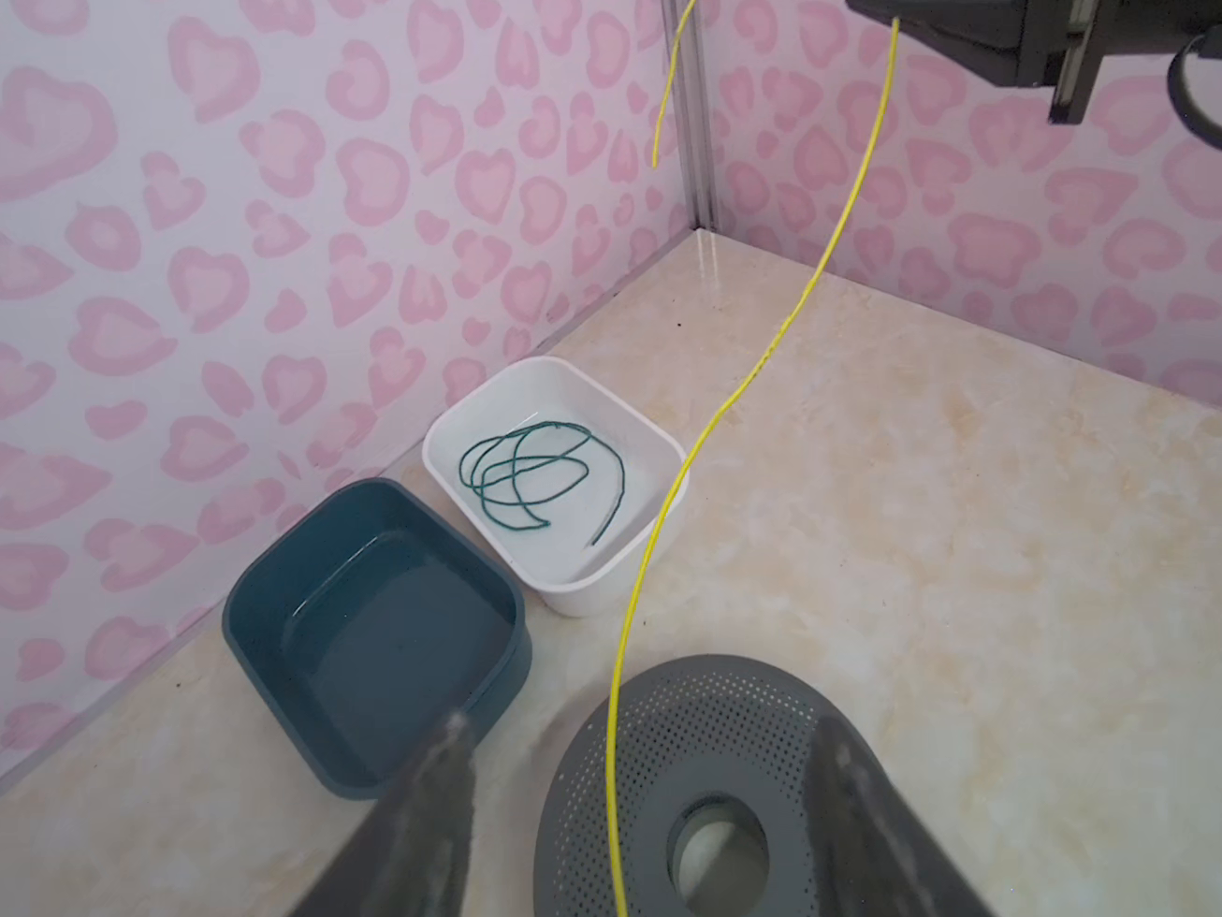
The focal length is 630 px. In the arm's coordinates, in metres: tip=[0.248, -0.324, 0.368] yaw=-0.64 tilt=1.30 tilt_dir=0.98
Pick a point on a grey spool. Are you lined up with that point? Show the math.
Grey spool: pixel (718, 716)
Where the gripper would land, going straight down: below the picture
Offset right in the picture ≈ 0.002 m
Offset up in the picture ≈ 0.119 m
Picture right, in the arm's axes = (cos(yaw), sin(yaw)) = (cos(-0.64), sin(-0.64)) = (0.802, -0.597)
Picture up, in the arm's axes = (-sin(yaw), cos(yaw)) = (0.597, 0.802)
Move = offset right * picture right + offset up * picture up = 0.002 * (0.802, -0.597) + 0.119 * (0.597, 0.802) = (0.073, 0.094) m
Goal = tip + move = (0.248, -0.324) + (0.073, 0.094) = (0.321, -0.230) m
Length of the move = sqrt(0.073^2 + 0.094^2) = 0.119 m
Lined up (within 0.02 m)? 0.119 >= 0.02, so no
